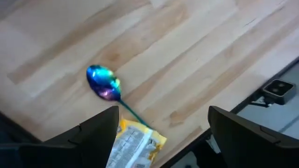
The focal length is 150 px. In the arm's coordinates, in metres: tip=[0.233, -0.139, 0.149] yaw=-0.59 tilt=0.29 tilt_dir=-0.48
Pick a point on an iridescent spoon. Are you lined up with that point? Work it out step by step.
Iridescent spoon: at (105, 86)
Where the gripper would land: (129, 68)
Error right in the picture ≈ -0.043 m
Error up in the picture ≈ -0.023 m
Picture right, in the arm's axes = (cos(yaw), sin(yaw)) = (cos(-0.59), sin(-0.59)) = (0.831, -0.556)
Picture up, in the arm's axes = (-sin(yaw), cos(yaw)) = (0.556, 0.831)
Move = error right × picture right + error up × picture up = -0.043 × (0.831, -0.556) + (-0.023) × (0.556, 0.831) = (-0.049, 0.005) m
Goal = tip + move = (0.233, -0.139) + (-0.049, 0.005) = (0.184, -0.134) m
Length of the move = √((-0.049)² + 0.005²) = 0.049 m
Lined up (within 0.02 m)? 0.049 ≥ 0.02, so no
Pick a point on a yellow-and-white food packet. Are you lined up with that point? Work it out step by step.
Yellow-and-white food packet: at (133, 144)
Where the gripper would land: (129, 68)
Error right in the picture ≈ -0.007 m, after correcting for the viewing angle (in raw pixels, the point is right of the landing spot)
Error up in the picture ≈ -0.128 m
Picture right, in the arm's axes = (cos(yaw), sin(yaw)) = (cos(-0.59), sin(-0.59)) = (0.831, -0.556)
Picture up, in the arm's axes = (-sin(yaw), cos(yaw)) = (0.556, 0.831)
Move = error right × picture right + error up × picture up = -0.007 × (0.831, -0.556) + (-0.128) × (0.556, 0.831) = (-0.077, -0.102) m
Goal = tip + move = (0.233, -0.139) + (-0.077, -0.102) = (0.156, -0.241) m
Length of the move = √((-0.077)² + (-0.102)²) = 0.128 m
Lined up (within 0.02 m)? 0.128 ≥ 0.02, so no
